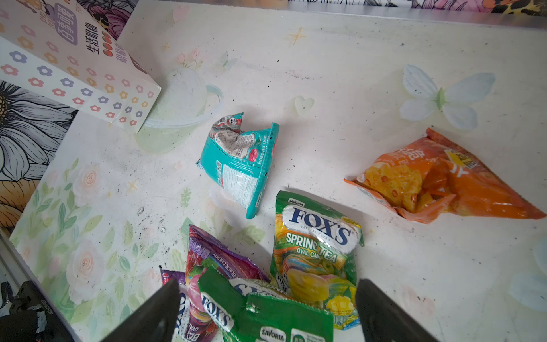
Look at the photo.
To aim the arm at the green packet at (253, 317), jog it 11 millimeters left and 89 millimeters down.
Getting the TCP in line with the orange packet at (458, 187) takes 177 millimeters right and 5 millimeters up.
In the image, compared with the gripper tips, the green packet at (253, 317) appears lower.
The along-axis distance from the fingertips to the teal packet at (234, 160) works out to 189 millimeters.
